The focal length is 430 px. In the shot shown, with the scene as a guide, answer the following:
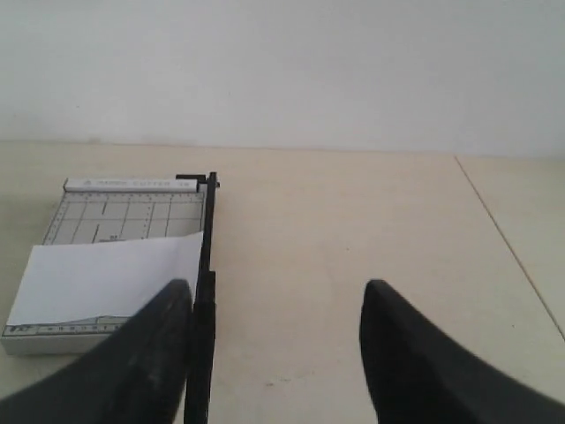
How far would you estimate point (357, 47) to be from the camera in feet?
2.000

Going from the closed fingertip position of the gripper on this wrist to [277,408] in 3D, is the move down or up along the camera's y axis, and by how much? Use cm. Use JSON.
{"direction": "down", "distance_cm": 16.9}

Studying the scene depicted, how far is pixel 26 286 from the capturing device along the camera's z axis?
1.448 ft

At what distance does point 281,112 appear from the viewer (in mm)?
674

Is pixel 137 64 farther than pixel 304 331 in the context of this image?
Yes

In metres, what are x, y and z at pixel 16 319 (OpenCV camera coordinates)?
(-0.245, 0.123, 0.413)

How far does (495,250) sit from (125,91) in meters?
0.557

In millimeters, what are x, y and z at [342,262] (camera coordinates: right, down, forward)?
(79, 93, 541)

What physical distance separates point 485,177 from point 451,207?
0.108 m

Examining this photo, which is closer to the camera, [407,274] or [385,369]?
[385,369]

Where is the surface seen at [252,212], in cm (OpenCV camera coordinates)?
(-3.6, 3.4, 59.9)

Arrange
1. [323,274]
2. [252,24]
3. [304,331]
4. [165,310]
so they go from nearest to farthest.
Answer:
[165,310] < [304,331] < [323,274] < [252,24]

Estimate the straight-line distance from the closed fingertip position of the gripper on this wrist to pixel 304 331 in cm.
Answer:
36.6

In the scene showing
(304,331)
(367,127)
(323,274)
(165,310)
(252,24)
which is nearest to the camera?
(165,310)

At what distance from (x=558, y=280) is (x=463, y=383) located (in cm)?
57.7

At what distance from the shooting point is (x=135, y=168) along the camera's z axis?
65.5 centimetres

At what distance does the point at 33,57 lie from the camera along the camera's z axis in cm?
60.1

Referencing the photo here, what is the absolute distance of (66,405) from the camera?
0.063 meters

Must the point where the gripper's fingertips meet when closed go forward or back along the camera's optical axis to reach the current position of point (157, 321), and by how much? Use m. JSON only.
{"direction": "back", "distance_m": 0.029}

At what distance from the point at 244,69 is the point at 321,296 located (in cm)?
33.3

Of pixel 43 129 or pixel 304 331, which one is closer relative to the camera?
pixel 304 331

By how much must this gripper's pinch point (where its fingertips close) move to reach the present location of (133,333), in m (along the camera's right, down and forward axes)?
(-0.029, -0.005, -0.034)

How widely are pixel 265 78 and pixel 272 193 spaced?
0.167 m

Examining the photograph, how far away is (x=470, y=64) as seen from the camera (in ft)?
2.086

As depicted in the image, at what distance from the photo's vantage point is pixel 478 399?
66 millimetres

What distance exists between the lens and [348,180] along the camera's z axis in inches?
26.23

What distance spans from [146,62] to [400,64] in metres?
0.358
